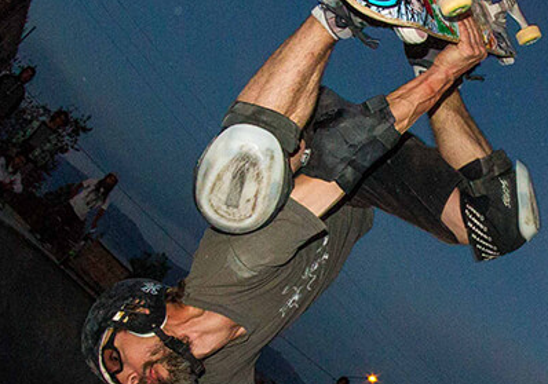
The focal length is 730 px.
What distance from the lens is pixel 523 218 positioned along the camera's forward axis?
10.3 feet

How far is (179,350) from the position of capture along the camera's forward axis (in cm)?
321

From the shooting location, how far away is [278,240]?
273 cm

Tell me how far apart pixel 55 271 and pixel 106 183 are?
3.25m

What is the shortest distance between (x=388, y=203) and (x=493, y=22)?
0.97 metres

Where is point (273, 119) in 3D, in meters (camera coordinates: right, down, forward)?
(0.00, -0.24, 2.48)

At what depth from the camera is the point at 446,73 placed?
2.69m

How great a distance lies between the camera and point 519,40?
2910 millimetres

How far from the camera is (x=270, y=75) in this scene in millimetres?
2541

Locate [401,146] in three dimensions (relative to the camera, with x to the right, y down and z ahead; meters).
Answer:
(0.60, -0.21, 3.37)

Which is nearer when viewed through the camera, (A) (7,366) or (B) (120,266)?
(A) (7,366)

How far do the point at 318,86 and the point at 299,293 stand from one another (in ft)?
3.30

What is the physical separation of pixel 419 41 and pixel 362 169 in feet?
1.63

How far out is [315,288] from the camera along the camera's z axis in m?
3.33

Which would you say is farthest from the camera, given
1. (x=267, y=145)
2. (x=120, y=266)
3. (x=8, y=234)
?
(x=120, y=266)

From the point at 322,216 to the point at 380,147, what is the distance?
1.25 feet

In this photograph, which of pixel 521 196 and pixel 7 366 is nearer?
pixel 521 196

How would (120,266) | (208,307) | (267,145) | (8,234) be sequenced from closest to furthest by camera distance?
(267,145) → (208,307) → (8,234) → (120,266)

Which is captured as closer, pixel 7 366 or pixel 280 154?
pixel 280 154

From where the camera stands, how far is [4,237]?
22.5 ft

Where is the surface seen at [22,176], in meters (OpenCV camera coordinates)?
(-3.52, -0.20, 10.56)

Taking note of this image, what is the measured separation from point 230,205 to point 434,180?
3.84 feet

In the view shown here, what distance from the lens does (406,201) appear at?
11.0ft
